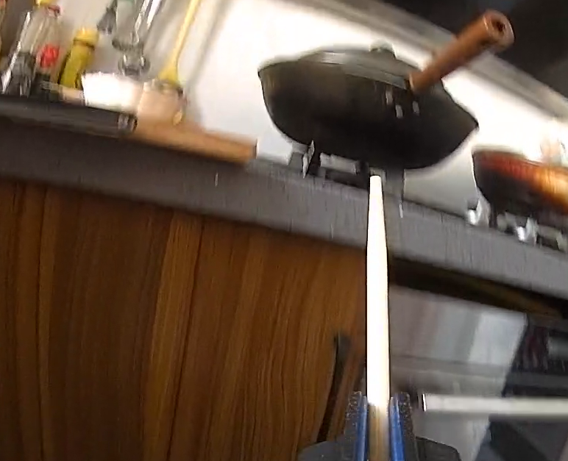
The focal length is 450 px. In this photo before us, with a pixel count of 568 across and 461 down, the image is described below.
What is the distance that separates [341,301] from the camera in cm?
43.7

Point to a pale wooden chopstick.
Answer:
(377,289)

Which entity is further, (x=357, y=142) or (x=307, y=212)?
(x=357, y=142)

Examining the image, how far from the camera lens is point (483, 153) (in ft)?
2.718

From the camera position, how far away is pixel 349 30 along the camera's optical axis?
37.77 inches

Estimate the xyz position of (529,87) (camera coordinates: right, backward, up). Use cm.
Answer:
(60.0, -99.7, 38.9)

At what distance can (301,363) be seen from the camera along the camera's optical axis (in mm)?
438

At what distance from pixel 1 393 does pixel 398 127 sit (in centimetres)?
57.1

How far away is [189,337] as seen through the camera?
41.3cm

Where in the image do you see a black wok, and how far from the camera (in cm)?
(366,112), 57.6 cm

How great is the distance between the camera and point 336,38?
95.7 centimetres

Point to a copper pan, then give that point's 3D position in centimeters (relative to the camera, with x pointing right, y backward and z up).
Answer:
(543, 186), at (45.5, -71.3, 9.3)

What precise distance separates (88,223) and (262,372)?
0.219 meters

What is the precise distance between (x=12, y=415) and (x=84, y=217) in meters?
0.223

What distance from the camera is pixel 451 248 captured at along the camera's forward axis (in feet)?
1.376

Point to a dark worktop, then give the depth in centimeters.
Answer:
(160, 171), 36.1 centimeters

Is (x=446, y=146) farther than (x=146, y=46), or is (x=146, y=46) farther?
(x=146, y=46)

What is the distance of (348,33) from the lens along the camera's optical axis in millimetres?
962

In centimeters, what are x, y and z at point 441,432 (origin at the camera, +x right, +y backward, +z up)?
(18.6, -48.4, -24.4)

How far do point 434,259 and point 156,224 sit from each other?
260 millimetres
